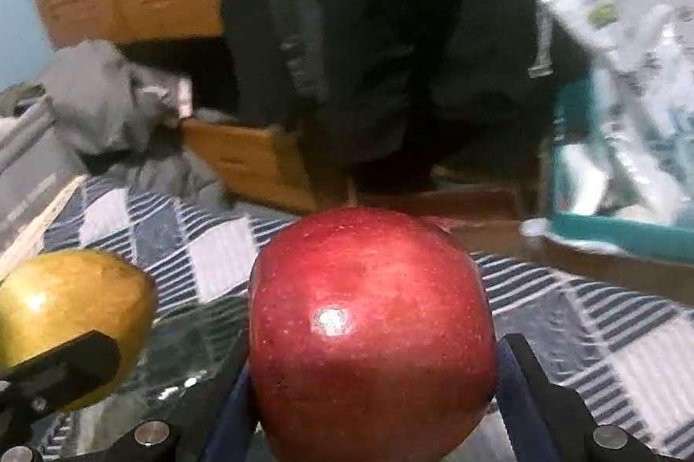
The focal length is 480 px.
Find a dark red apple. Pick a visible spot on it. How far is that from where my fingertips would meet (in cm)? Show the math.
Where the fingertips would meet: at (385, 354), depth ≈ 12.9 cm
Dark red apple: at (373, 344), depth ≈ 8.4 cm
Forward = object depth - fingertip depth = 8.4 - 12.9 = -4.5 cm
Right of the fingertips ≈ -0.3 cm
Down from the fingertips ≈ -1.4 cm
Straight-line distance = sqrt(forward^2 + right^2 + down^2) = sqrt((-4.5)^2 + (-0.3)^2 + (-1.4)^2) = 4.7 cm
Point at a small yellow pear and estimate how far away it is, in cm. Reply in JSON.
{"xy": [65, 295], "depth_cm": 14.0}
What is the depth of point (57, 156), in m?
0.586
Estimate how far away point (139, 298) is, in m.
0.162
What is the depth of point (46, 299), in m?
0.136
